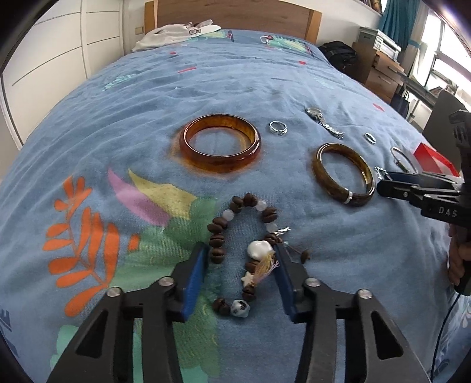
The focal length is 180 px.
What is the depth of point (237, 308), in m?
0.09
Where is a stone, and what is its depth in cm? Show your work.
Location: (278, 127)
Endpoints: (268, 124), (287, 131)
Size in the image = √((287 - 268)² + (131 - 124)²) = 20 px
Physical size ≈ 2.2 cm
Distance from the camera = focal length × physical size / size in the image = 180 × 2.2 / 20 = 19.8 cm
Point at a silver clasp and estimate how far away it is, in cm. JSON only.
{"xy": [348, 197], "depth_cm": 13.7}
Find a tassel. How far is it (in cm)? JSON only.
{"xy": [265, 266], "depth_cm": 9.9}
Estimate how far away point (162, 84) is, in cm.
24.8
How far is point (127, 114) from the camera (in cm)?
18.1
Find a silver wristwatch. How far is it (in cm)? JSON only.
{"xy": [322, 121], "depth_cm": 21.1}
